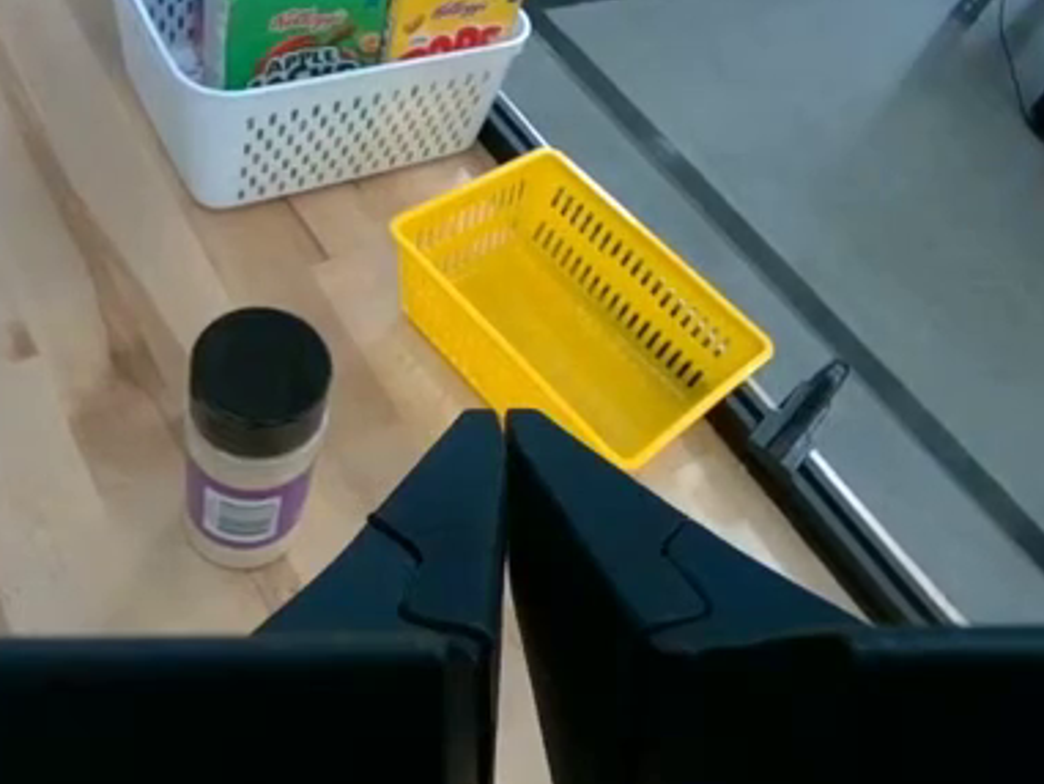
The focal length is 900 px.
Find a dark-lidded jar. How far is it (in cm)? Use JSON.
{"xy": [261, 360], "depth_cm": 28.1}
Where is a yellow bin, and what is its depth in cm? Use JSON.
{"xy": [590, 335], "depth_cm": 45.5}
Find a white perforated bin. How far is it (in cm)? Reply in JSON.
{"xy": [280, 141], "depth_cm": 42.5}
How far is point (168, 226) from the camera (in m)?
0.446
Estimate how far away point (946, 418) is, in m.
1.637
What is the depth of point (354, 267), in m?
0.455
